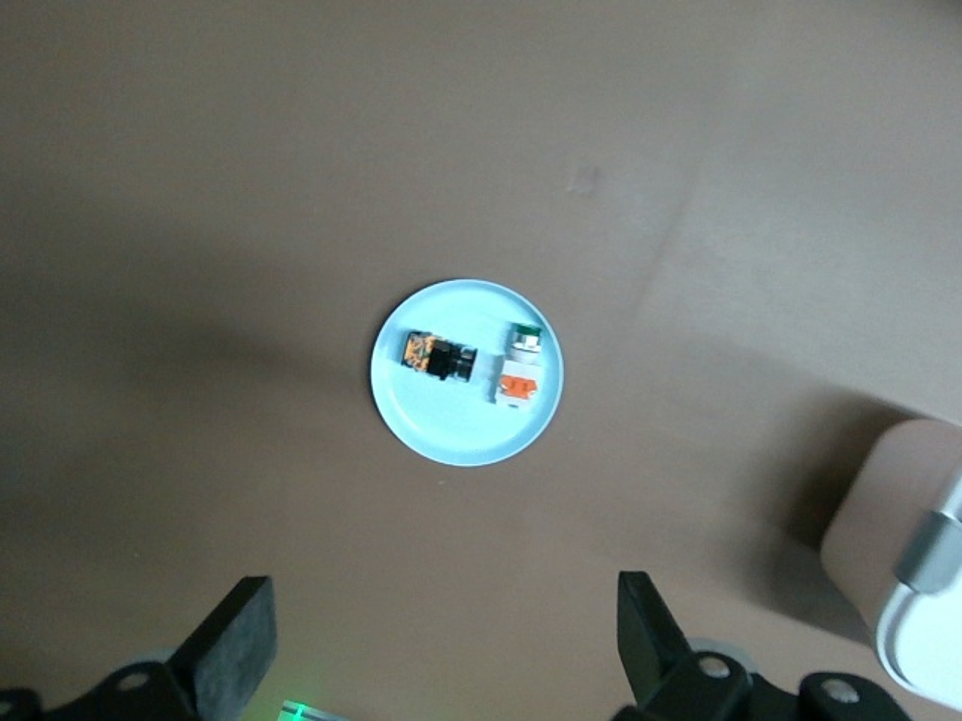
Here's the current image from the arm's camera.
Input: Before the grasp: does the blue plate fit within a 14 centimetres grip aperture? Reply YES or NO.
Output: NO.
